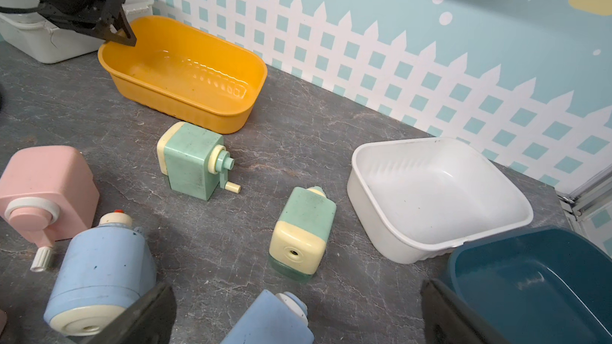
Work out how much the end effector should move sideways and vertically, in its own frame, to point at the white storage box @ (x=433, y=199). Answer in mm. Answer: 230 mm to the right, 155 mm down
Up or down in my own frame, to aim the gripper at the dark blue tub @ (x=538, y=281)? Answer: down
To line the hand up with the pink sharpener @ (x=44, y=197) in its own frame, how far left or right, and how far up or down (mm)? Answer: 232 mm to the left, 44 mm down
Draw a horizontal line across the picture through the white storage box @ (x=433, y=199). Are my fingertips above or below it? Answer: below
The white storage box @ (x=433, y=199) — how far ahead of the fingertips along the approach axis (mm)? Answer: 290 mm
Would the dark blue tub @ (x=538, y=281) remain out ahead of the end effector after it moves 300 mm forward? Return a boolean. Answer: false
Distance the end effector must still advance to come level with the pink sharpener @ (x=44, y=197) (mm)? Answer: 127 mm
